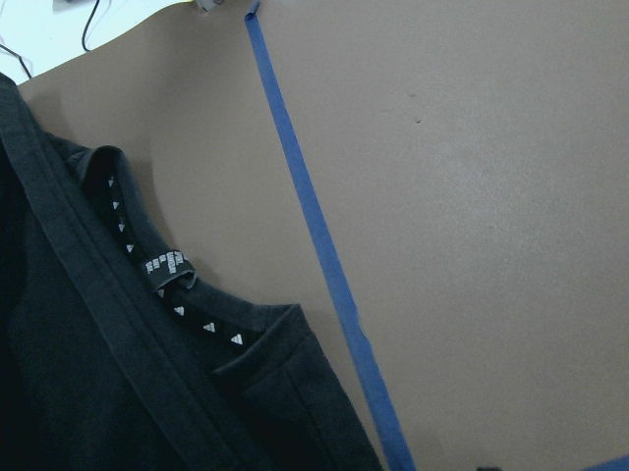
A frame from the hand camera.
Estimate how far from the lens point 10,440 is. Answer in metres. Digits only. 0.225
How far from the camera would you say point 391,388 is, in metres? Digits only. 0.194
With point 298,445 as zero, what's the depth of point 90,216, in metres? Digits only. 0.093
